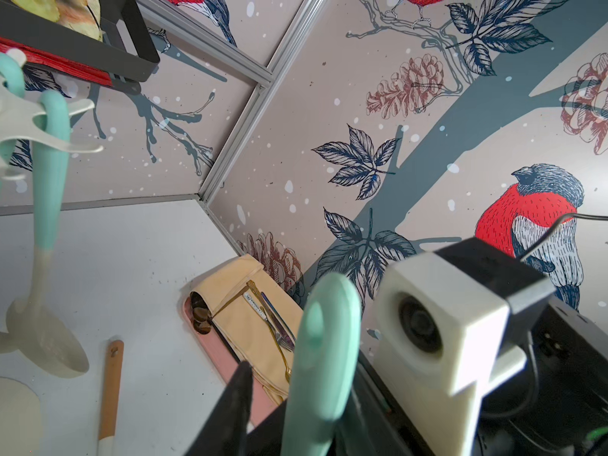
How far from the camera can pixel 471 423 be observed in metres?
0.093

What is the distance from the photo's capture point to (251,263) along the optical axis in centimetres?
74.9

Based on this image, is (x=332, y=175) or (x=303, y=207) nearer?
(x=332, y=175)

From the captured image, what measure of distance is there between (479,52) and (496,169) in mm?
224

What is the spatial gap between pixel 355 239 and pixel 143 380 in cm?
53.4

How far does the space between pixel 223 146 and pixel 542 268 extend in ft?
2.848

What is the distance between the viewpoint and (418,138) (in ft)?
1.955

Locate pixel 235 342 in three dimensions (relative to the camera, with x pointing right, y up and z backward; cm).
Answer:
(-15.2, -23.6, -56.1)

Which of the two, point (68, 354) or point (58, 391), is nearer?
point (68, 354)

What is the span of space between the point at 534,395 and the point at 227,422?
0.494 ft

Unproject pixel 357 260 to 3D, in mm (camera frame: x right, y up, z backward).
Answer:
(143, -82, -707)

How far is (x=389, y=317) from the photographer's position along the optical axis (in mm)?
98

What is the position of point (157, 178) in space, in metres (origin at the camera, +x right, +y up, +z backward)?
(-0.420, 0.133, -0.715)

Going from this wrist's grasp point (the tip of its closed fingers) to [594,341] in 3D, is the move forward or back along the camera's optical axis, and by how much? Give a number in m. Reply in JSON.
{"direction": "forward", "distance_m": 0.035}

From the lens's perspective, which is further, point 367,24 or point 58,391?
point 367,24

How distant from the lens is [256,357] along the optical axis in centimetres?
57.0

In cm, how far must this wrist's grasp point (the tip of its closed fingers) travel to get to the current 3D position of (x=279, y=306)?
64.5

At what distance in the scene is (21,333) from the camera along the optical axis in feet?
0.724

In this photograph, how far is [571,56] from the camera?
473 millimetres

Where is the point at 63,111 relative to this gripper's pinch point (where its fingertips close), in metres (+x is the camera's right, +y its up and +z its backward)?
(-0.115, 0.103, -0.024)

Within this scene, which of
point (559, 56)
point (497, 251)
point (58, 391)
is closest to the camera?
point (497, 251)

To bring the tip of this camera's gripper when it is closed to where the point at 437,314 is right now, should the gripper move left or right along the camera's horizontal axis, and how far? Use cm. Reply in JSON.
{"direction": "right", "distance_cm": 4.4}

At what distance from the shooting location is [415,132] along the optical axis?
597 mm

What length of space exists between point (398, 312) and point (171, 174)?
2.633 ft

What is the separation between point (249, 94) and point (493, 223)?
0.693 metres

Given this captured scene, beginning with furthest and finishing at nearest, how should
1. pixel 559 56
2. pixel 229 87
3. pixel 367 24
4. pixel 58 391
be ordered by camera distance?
pixel 229 87 > pixel 367 24 > pixel 559 56 > pixel 58 391

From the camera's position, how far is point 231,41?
0.583 meters
